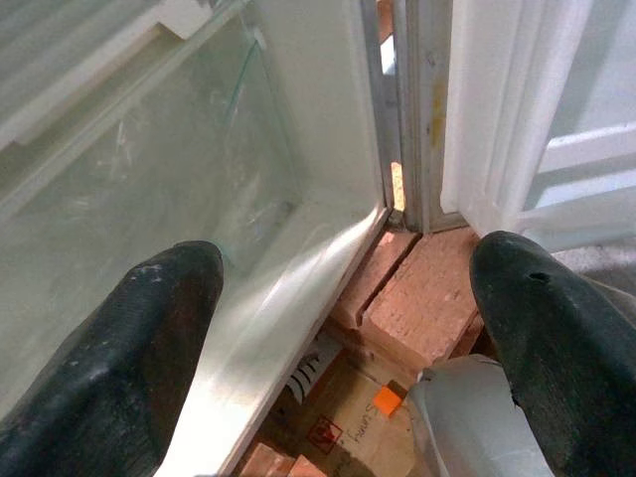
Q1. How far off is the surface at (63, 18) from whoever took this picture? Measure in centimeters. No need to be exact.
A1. 22 cm.

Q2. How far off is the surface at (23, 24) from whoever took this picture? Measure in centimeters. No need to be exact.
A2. 22 cm.

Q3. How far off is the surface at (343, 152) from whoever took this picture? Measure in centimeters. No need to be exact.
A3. 39 cm.

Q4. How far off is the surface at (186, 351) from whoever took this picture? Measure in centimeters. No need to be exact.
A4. 8 cm.

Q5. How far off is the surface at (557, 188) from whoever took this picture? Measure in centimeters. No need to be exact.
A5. 26 cm.

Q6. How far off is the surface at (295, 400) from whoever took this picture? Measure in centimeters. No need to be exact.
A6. 56 cm.

